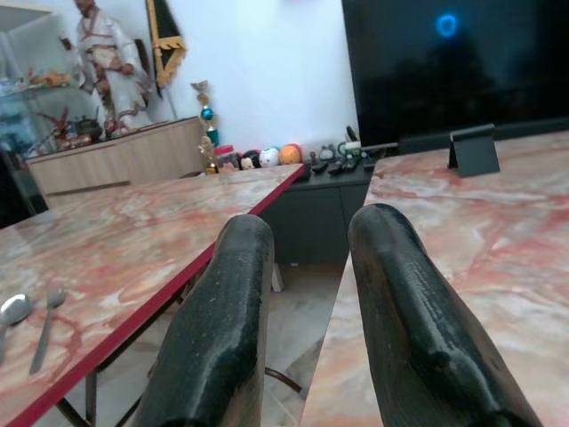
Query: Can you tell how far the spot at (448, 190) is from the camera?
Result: around 586 mm
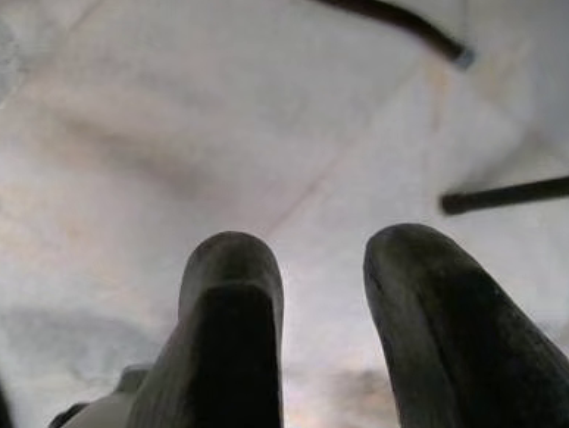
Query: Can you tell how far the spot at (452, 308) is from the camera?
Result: around 71 mm
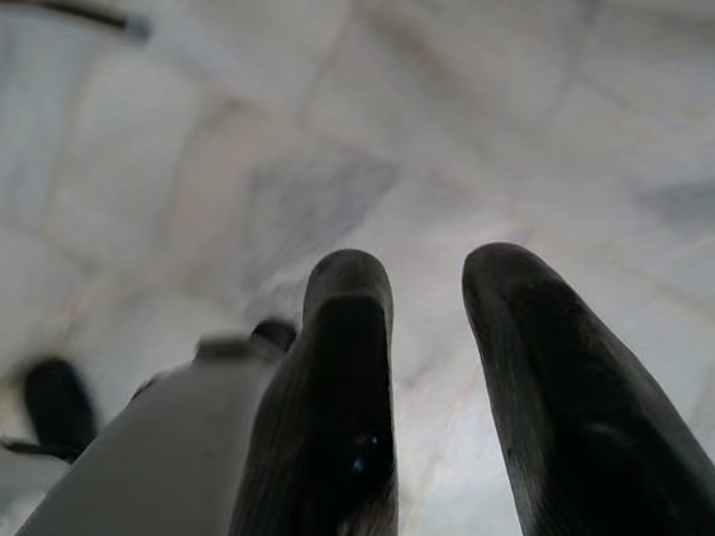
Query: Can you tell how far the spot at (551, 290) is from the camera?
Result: around 74 mm
